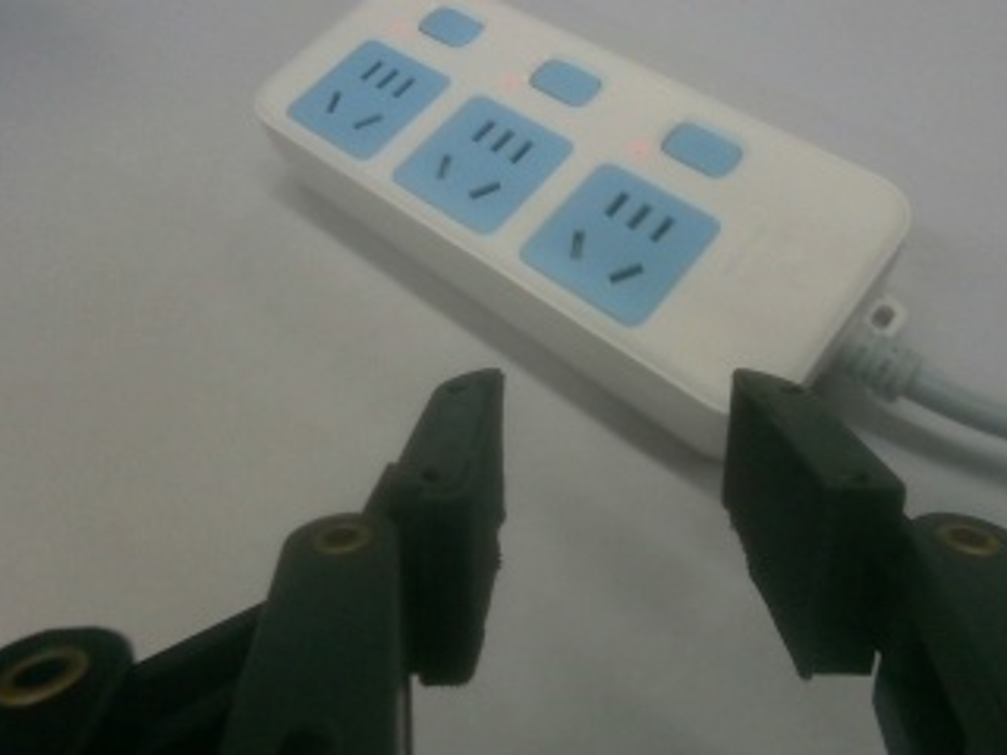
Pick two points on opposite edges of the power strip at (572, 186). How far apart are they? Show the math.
Actual span: about 7.4 cm
Edges: (492, 307), (651, 69)
Span in the image = sqrt((651 - 492)^2 + (307 - 69)^2) = 286 px
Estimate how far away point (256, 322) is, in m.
0.19
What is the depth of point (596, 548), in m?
0.16
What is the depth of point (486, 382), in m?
0.10
